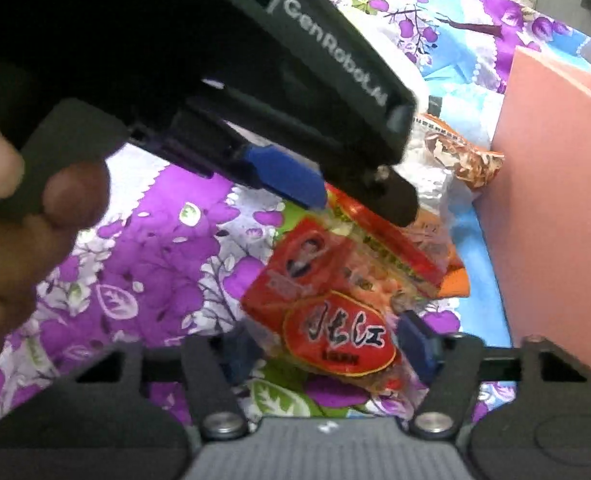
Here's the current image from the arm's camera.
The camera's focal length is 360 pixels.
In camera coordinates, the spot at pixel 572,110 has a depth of 0.111 m.
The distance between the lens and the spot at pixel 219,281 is 0.183 m.
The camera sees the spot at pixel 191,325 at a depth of 0.163 m.
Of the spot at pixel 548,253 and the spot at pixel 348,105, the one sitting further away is the spot at pixel 548,253.
